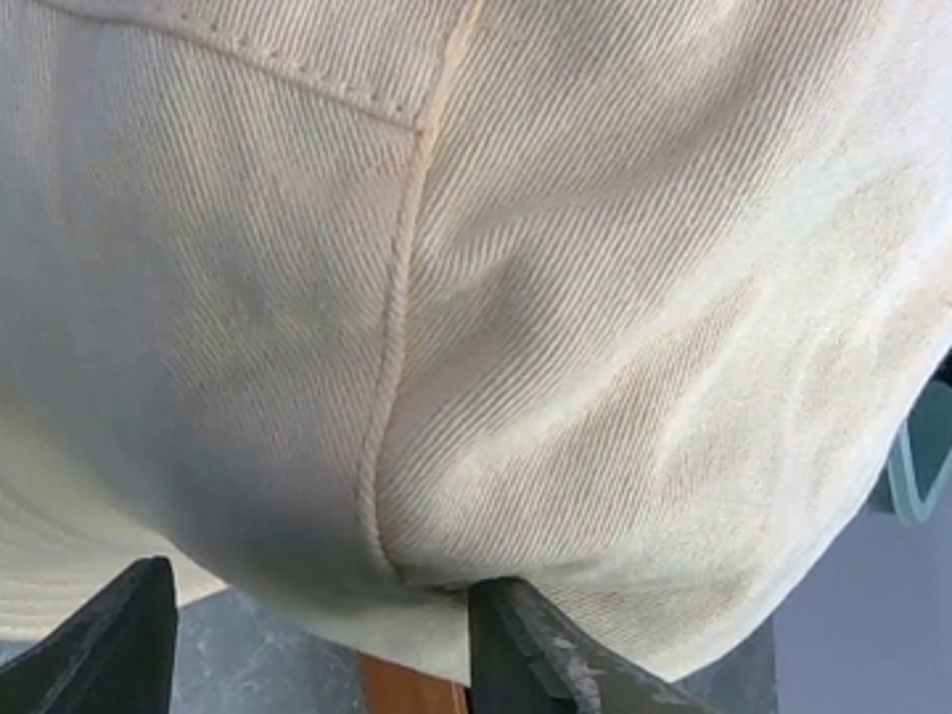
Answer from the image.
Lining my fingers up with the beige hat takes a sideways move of 4 millimeters right.
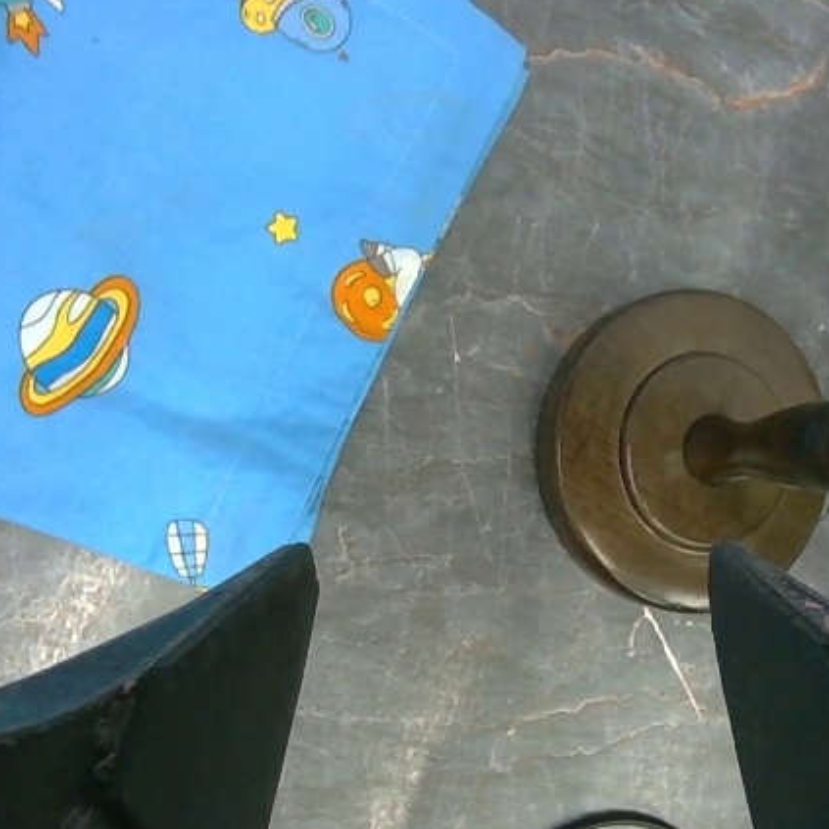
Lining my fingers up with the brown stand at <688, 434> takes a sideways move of 81 millimeters right.
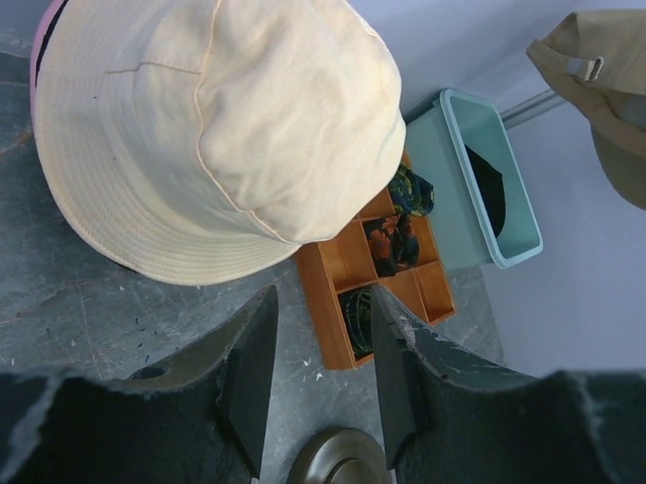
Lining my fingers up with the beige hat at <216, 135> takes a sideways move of 52 millimeters left.
